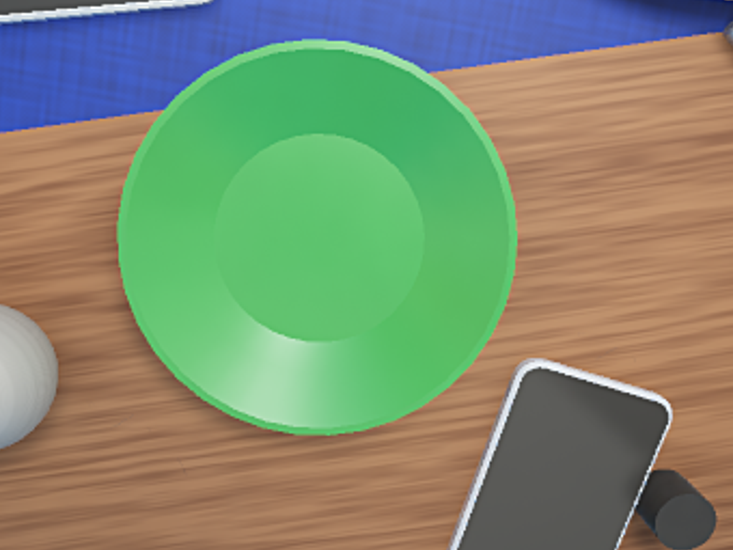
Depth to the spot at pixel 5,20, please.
27 cm.
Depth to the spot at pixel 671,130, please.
30 cm.
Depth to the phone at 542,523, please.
32 cm.
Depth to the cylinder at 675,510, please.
31 cm.
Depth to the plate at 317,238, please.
30 cm.
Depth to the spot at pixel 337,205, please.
30 cm.
